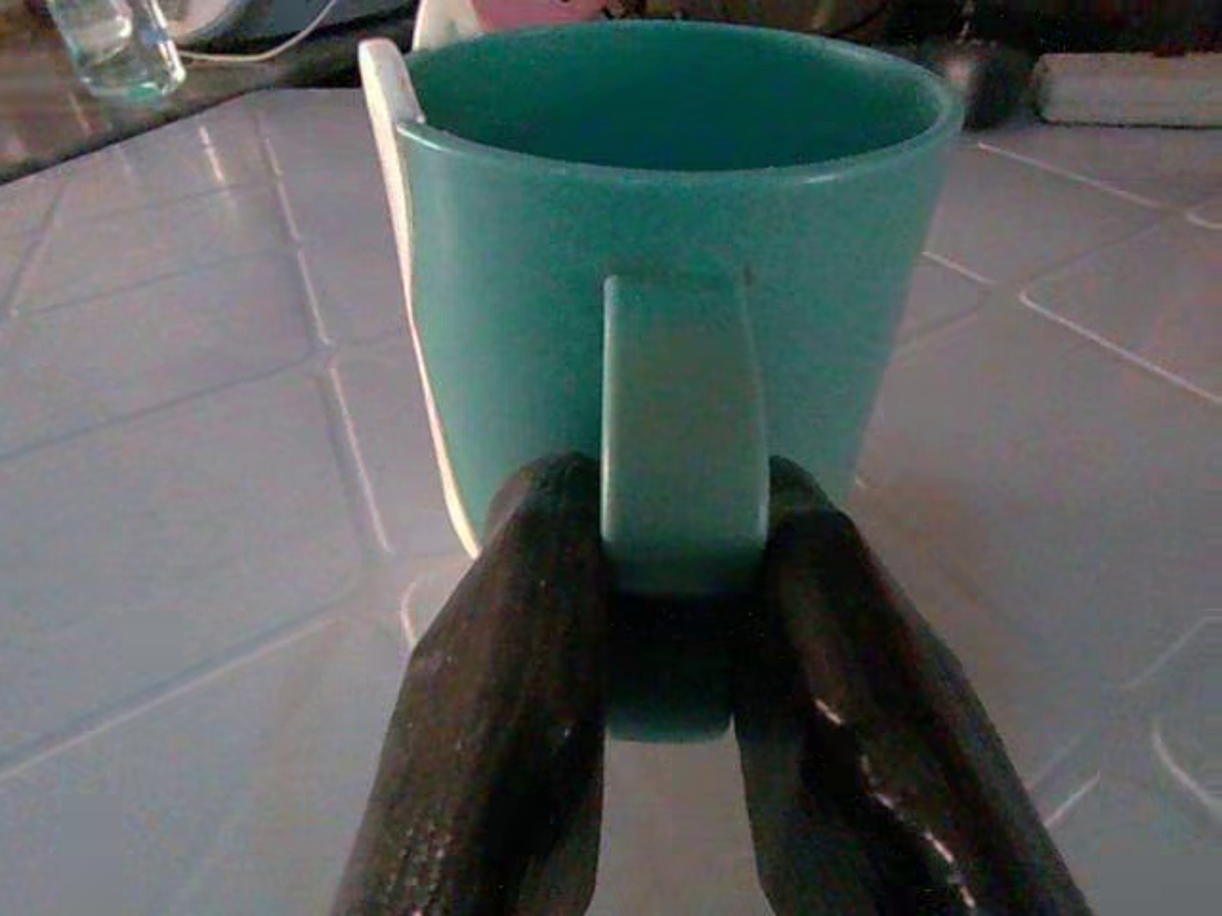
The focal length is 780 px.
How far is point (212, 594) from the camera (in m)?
0.160
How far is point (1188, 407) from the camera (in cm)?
19.8
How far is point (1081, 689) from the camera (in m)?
0.133
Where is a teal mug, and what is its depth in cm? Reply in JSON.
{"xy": [663, 220], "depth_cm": 8.0}
